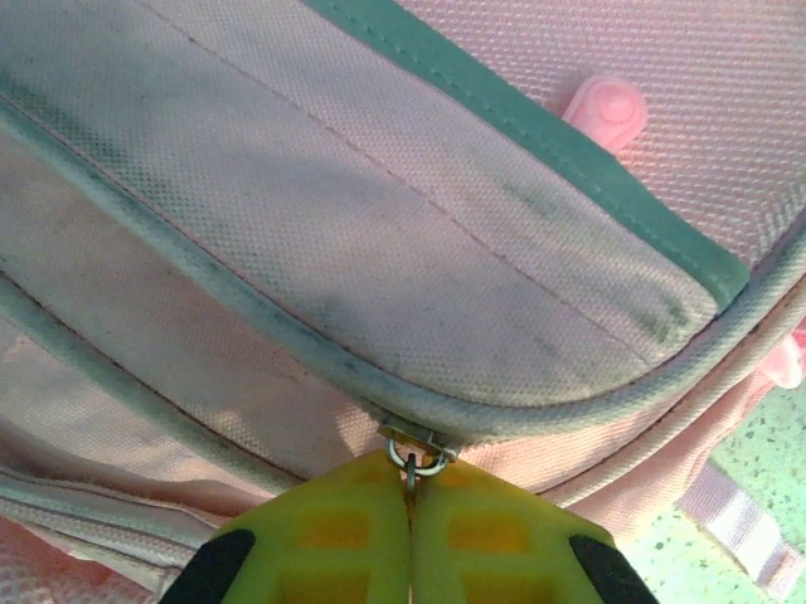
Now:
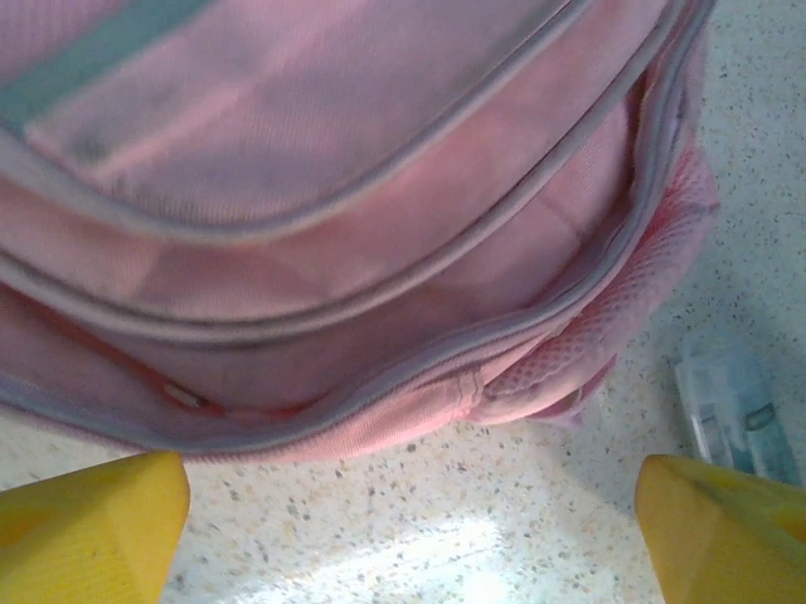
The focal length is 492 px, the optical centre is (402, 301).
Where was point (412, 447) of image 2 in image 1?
[660, 545]
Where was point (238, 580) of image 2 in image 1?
out of view
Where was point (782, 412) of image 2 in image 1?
out of view
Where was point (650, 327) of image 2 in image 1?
out of view
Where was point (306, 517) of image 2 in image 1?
out of view
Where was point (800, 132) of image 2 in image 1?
out of view
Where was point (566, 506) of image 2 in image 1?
out of view
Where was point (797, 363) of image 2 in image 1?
out of view
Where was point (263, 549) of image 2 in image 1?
out of view
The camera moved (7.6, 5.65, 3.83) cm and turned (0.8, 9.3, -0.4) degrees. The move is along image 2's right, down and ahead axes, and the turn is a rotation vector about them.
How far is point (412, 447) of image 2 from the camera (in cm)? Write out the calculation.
Match in image 1: (660, 545)
Lens distortion: small
Without the rotation = (660, 545) rotated by (-0.8, -9.3, 0.4) degrees = (565, 538)
Disparity in x = 565 − 412 = 153 px
Pixels from centre = 565 − 402 = 163 px
Depth = (focal length × move right − pixels from centre × move ahead) / disparity = (492 × 7.6 − 163 × 3.83) / 153 = (3739.2 − 624.29) / 153 = 3114.91 / 153 = 20.4 cm
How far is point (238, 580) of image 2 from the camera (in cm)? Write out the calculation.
Match in image 1: out of view, so can't triangulate
Depth by eye ≈ 17.2 cm
